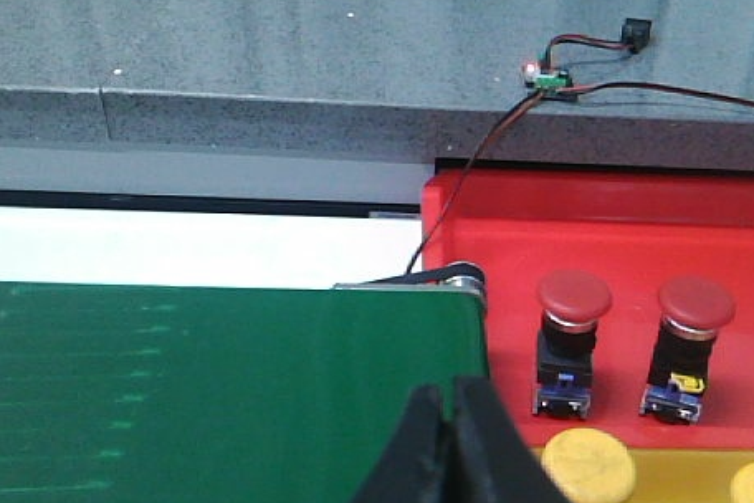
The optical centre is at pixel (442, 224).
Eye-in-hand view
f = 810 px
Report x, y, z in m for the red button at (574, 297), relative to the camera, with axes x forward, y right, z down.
(0.410, 0.066, 0.037)
